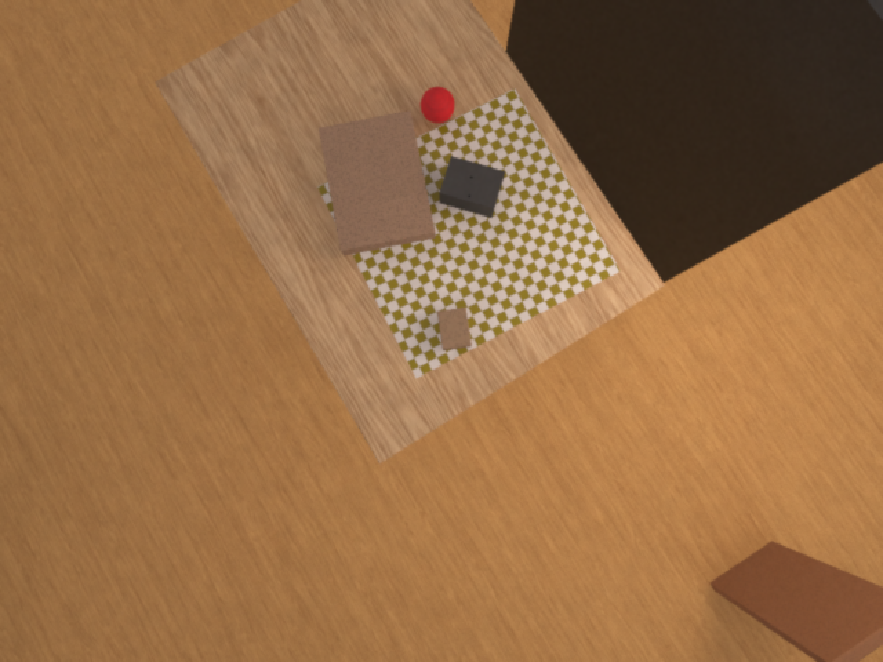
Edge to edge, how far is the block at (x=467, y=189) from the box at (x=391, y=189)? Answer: 2.1 centimeters
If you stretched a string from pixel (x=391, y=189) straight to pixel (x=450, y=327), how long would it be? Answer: 28.4 centimeters
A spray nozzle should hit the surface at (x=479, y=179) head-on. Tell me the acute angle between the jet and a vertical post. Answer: 1°
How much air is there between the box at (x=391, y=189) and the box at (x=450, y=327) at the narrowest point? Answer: 14.6 centimeters
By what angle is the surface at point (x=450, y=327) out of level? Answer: 0°
